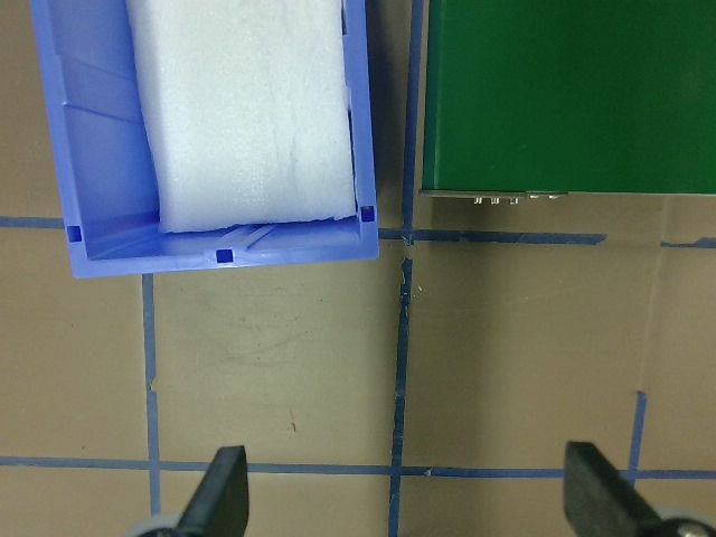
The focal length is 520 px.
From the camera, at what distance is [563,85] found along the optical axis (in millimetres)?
390

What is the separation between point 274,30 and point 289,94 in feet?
0.161

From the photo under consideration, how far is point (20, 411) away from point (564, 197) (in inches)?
22.09

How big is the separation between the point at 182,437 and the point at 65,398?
11.9 centimetres

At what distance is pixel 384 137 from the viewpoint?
1.530ft

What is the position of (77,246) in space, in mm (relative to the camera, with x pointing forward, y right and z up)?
(341, -190, 15)

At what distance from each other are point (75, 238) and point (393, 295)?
0.881ft

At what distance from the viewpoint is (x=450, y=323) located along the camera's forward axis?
50.1 cm

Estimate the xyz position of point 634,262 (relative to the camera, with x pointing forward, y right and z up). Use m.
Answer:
(0.493, 0.253, 0.006)

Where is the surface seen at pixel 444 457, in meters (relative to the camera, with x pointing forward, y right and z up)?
(0.527, 0.078, -0.190)

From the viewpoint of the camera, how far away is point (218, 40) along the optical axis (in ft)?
1.340

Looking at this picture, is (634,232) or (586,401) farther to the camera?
(586,401)

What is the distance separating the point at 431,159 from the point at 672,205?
25.0 cm

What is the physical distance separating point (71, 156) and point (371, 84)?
0.247 meters

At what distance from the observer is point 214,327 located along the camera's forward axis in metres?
0.497

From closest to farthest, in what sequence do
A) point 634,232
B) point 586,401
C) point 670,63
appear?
point 670,63, point 634,232, point 586,401

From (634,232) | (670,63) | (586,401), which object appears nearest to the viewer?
(670,63)

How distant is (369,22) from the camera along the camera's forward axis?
0.448 m

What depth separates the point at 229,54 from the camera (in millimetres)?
410

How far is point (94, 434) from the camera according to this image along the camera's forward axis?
51.6cm

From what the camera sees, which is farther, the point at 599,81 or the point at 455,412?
the point at 455,412

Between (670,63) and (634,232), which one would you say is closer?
(670,63)

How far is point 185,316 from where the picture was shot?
495mm
